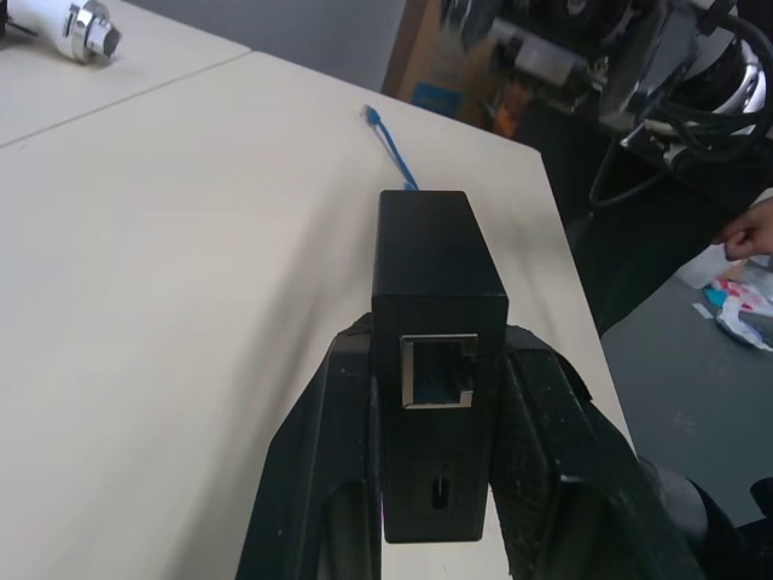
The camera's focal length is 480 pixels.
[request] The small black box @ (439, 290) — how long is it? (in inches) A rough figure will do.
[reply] Best guess, 3 inches.
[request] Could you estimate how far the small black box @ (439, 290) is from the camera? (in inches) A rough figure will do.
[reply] 3 inches.
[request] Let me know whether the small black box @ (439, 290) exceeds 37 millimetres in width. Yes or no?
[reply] No.
